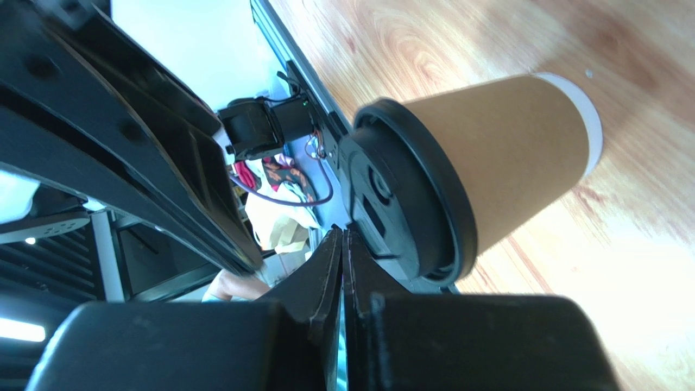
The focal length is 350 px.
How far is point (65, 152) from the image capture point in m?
0.129

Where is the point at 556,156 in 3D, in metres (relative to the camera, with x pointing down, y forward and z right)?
(-0.016, 0.145, 0.089)

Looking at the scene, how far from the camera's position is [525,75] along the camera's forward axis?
6.80 inches

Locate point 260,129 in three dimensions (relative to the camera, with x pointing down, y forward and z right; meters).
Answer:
(-0.095, 0.516, -0.122)

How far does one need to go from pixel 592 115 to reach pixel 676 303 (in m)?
0.094

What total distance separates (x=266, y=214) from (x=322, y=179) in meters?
0.630

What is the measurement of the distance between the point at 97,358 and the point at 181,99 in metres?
0.168

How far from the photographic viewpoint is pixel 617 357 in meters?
0.201

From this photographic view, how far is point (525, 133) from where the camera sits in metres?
0.141

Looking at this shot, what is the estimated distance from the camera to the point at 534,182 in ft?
0.460

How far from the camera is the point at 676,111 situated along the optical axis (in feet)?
0.424

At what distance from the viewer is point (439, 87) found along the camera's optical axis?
0.834ft

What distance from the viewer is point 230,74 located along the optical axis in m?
0.816

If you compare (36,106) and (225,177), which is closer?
(36,106)

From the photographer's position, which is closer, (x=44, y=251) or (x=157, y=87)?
(x=157, y=87)

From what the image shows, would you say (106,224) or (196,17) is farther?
(106,224)

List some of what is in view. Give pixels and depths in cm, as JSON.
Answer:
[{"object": "cup", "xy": [514, 146], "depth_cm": 13.7}, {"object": "lid", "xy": [408, 203], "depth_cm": 12.7}]

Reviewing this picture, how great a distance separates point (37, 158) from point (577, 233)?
25.2cm
